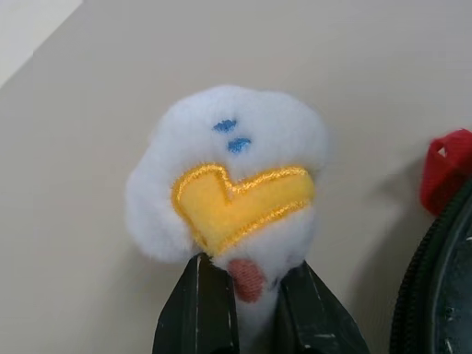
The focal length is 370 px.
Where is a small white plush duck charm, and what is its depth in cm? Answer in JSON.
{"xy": [229, 173], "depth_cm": 7.7}
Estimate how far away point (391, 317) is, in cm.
10.7
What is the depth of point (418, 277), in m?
0.097
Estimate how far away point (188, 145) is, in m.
0.081
